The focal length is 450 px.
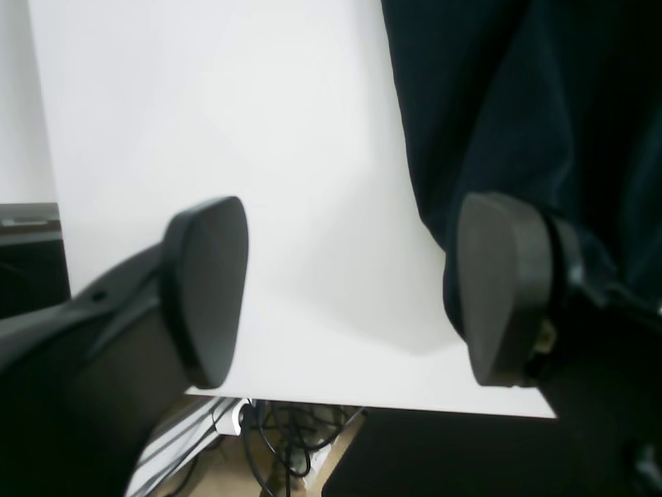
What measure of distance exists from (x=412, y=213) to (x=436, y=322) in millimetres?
58

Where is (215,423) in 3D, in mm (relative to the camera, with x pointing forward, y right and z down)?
(726, -181, 279)

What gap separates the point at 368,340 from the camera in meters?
0.245

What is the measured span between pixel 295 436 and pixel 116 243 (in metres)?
0.691

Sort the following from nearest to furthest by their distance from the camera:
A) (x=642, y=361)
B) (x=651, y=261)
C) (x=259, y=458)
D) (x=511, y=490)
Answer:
(x=642, y=361) < (x=651, y=261) < (x=511, y=490) < (x=259, y=458)

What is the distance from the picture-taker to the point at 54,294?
124.4 centimetres

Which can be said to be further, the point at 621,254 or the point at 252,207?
the point at 252,207

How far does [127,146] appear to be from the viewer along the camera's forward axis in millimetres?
295

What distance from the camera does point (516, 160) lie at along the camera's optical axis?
0.169 meters

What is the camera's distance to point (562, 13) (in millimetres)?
179

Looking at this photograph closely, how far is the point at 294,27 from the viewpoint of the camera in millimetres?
240

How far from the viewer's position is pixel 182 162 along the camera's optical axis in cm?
27.9

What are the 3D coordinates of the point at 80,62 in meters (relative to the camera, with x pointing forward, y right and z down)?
(0.305, -0.163, -0.121)

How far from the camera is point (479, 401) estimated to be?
9.00 inches

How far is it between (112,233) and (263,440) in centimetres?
60.5

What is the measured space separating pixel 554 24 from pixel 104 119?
0.876ft

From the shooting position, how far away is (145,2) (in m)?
0.279

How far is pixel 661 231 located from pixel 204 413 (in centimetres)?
69.1

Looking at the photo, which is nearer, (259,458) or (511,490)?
(511,490)

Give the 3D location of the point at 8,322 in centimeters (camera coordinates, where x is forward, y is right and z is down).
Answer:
(108.4, -73.9, 17.0)

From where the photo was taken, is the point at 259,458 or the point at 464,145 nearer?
the point at 464,145

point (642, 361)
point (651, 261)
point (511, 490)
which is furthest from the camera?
point (511, 490)
